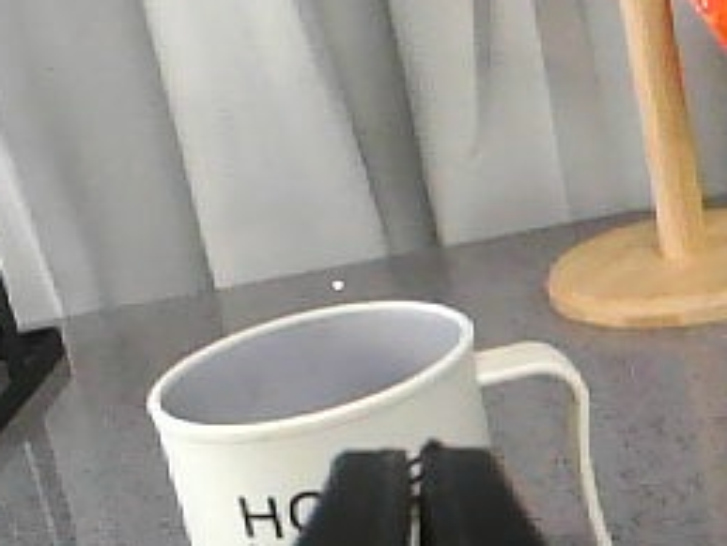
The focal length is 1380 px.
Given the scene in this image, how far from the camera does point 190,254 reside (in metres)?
0.813

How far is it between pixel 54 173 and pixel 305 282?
0.158 meters

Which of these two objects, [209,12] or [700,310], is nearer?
[700,310]

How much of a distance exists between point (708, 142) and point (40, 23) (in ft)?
1.225

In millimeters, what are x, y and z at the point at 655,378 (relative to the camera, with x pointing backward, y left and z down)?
(-540, -114, 41)

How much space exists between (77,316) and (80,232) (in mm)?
49

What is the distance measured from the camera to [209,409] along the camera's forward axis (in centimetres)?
36.8

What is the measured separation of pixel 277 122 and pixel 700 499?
1.296ft

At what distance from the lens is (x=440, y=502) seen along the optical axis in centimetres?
10.2

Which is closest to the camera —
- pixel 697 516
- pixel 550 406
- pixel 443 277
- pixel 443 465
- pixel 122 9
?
pixel 443 465

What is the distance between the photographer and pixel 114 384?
67.1 cm

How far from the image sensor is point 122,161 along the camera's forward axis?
798mm

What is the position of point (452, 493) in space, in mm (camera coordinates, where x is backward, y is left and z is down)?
(-103, -7, 16)

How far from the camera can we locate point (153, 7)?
0.753 meters

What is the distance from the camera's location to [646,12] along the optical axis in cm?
60.1

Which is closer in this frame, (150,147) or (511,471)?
(511,471)

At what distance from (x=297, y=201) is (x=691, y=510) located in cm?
39.3

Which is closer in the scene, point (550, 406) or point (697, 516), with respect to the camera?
point (697, 516)

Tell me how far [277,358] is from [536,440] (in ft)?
0.501

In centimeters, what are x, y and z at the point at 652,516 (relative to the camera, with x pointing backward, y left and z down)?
(-43.9, -9.1, 7.7)

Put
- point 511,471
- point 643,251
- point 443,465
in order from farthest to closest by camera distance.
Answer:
point 643,251 → point 511,471 → point 443,465

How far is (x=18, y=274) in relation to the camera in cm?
80.0

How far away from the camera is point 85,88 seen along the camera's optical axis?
78.4cm
